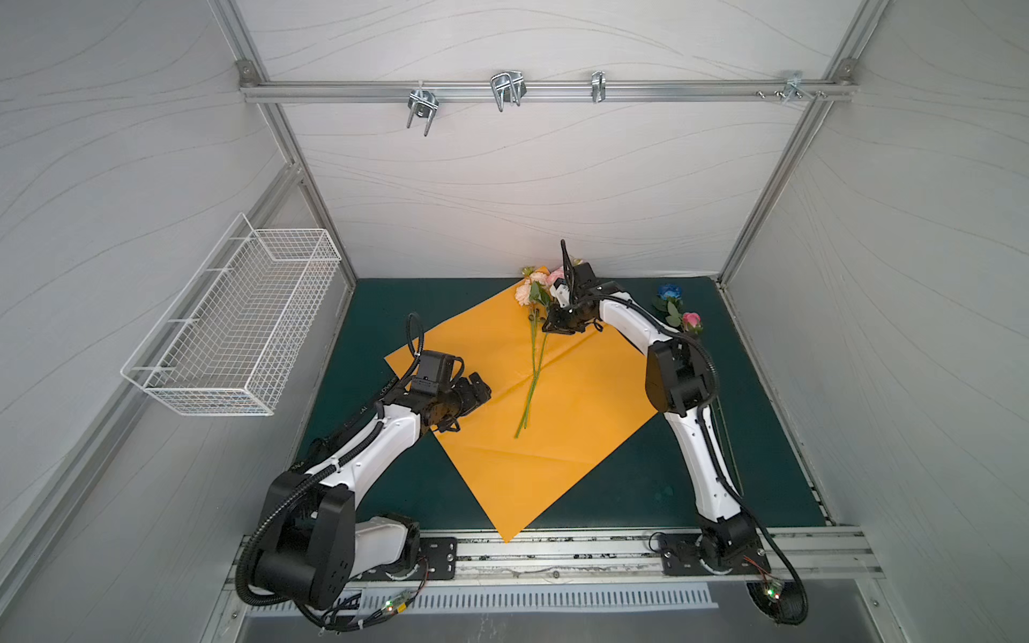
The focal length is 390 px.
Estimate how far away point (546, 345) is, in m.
1.072
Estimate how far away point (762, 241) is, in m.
1.111
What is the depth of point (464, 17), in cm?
74.4
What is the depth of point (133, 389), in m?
0.540
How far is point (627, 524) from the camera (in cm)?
79.2
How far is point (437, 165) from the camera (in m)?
0.974
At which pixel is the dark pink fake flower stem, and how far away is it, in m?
(692, 321), 1.087 m
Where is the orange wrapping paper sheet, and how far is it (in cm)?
(557, 401), 103.3 cm
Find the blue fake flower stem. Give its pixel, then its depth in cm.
(669, 301), 114.7 cm
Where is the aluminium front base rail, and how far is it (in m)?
(559, 559), 0.765 m
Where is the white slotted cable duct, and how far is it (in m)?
(366, 600), 0.712 m
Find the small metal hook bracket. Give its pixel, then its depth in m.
(599, 91), 0.798 m
